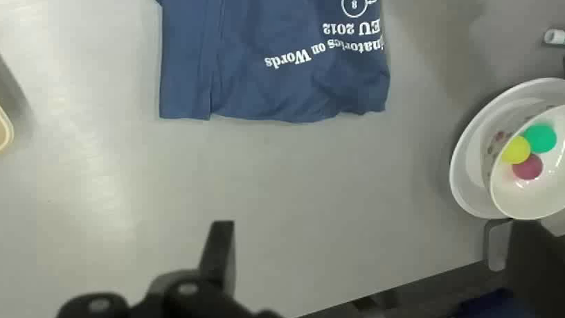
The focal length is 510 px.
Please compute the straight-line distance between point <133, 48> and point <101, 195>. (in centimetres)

19.2 cm.

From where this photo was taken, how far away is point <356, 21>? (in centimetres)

55.9 cm.

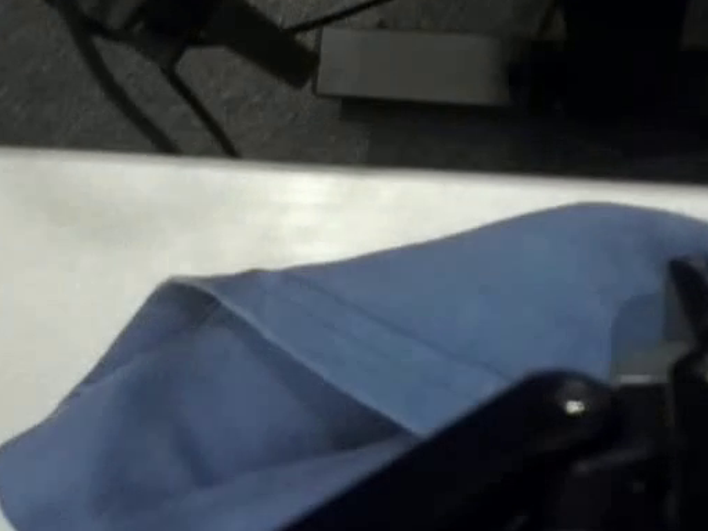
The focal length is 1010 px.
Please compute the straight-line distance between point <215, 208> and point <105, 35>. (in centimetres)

7.3 cm.

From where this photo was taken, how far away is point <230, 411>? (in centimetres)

22.4 cm.

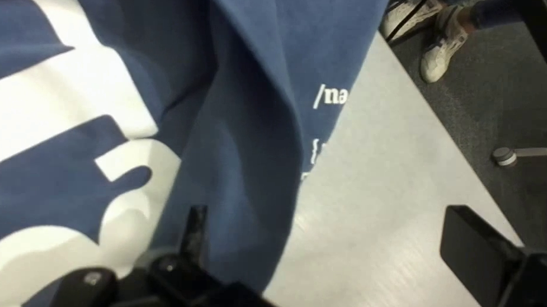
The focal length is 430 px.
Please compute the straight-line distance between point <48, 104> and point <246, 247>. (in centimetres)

10.0 cm.

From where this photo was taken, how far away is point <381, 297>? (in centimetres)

26.1 cm.

